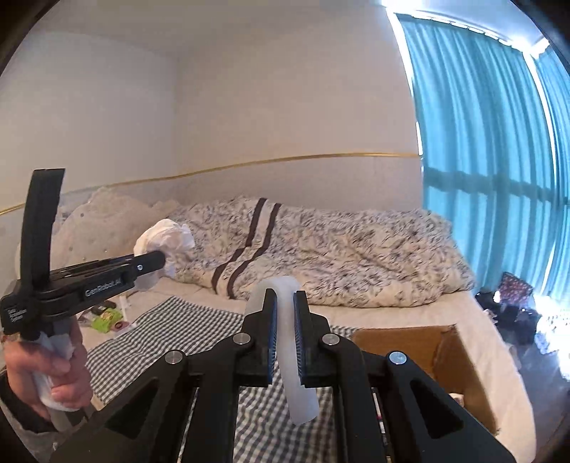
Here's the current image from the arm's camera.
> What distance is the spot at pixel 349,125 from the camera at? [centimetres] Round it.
~129 centimetres
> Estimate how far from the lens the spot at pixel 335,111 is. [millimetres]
~1293 millimetres
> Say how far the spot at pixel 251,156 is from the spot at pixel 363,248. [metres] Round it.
~1.11 metres
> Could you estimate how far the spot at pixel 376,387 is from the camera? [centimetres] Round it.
~7 centimetres
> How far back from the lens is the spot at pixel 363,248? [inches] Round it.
~36 inches
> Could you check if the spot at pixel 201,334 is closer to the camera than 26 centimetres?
nope
